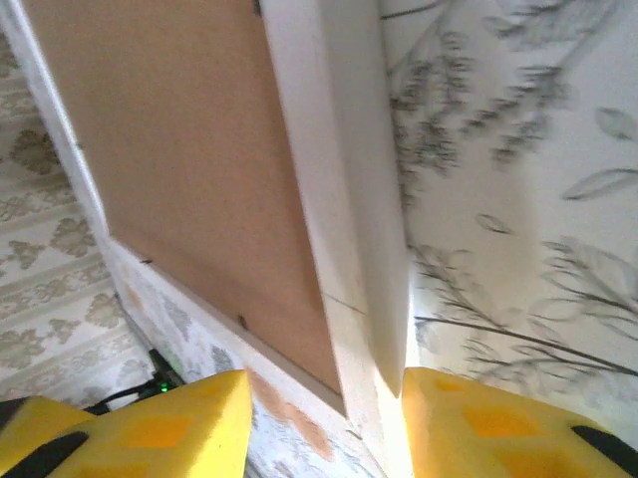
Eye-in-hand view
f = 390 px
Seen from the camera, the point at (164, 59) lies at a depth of 5.1 in.
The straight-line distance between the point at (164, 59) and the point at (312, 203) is 3.4 in.
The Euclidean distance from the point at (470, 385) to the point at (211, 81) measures 4.0 in.
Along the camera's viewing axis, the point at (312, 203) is 3.2 in out.
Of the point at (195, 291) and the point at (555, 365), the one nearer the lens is the point at (555, 365).
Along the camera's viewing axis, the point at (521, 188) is 2.5 in out.
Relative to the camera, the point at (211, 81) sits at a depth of 4.3 in.
